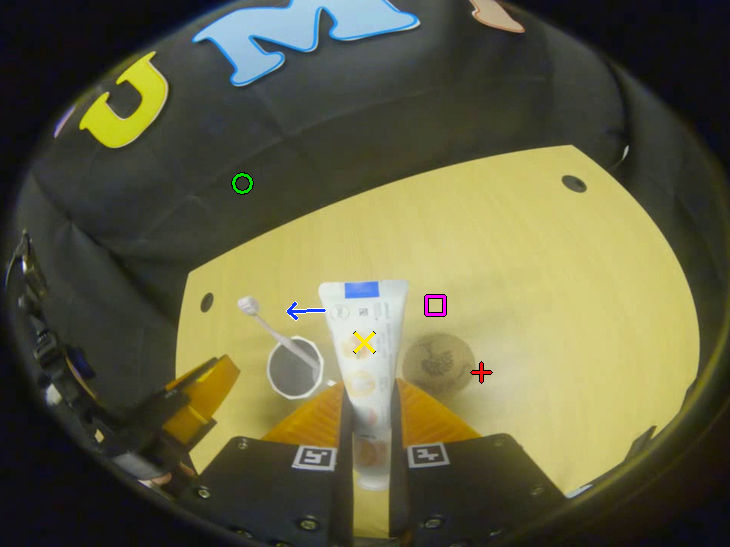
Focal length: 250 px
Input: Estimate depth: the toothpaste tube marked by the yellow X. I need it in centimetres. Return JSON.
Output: {"estimate_cm": 10.7}
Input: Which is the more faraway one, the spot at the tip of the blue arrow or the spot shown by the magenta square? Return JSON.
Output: {"estimate": "spot at the tip of the blue arrow"}
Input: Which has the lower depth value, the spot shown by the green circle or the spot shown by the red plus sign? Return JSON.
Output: {"estimate": "spot shown by the red plus sign"}
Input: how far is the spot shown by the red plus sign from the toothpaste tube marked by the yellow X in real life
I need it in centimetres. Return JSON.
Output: {"estimate_cm": 20.7}
